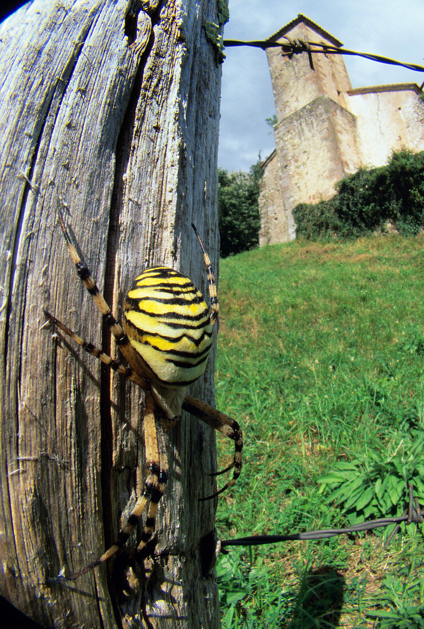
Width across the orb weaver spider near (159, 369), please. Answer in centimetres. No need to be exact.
2
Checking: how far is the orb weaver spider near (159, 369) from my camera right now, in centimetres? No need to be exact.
6
